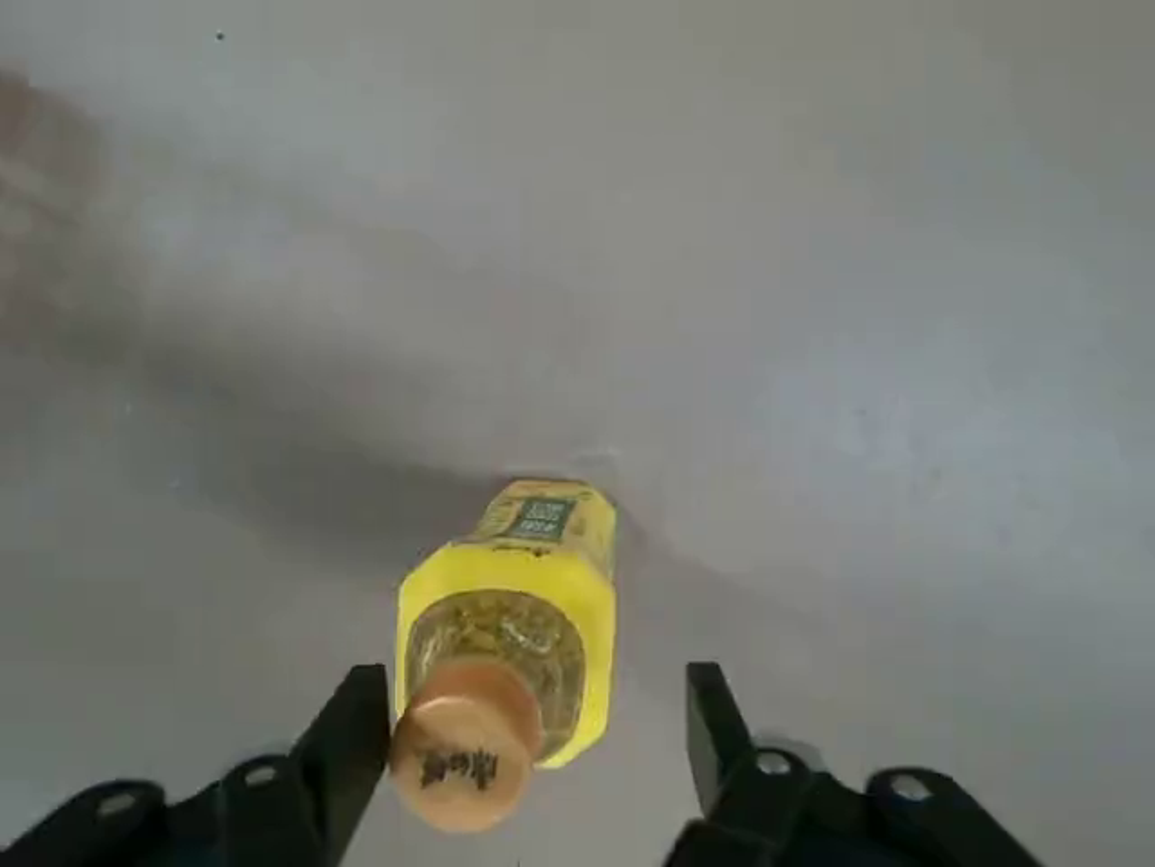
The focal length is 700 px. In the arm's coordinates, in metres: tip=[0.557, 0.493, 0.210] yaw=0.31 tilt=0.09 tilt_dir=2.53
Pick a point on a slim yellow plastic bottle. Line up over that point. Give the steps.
Slim yellow plastic bottle: pixel (517, 624)
Where the gripper would land: (541, 681)
Offset right in the picture ≈ -0.007 m
Offset up in the picture ≈ 0.010 m
Picture right, in the arm's axes = (cos(yaw), sin(yaw)) = (cos(0.31), sin(0.31)) = (0.952, 0.305)
Picture up, in the arm's axes = (-sin(yaw), cos(yaw)) = (-0.305, 0.952)
Move = offset right × picture right + offset up × picture up = -0.007 × (0.952, 0.305) + 0.010 × (-0.305, 0.952) = (-0.010, 0.007) m
New position = tip + move = (0.557, 0.493) + (-0.010, 0.007) = (0.547, 0.500) m
Distance to move = √((-0.010)² + 0.007²) = 0.012 m
Already lined up (within 0.02 m)? 0.012 < 0.02, so yes
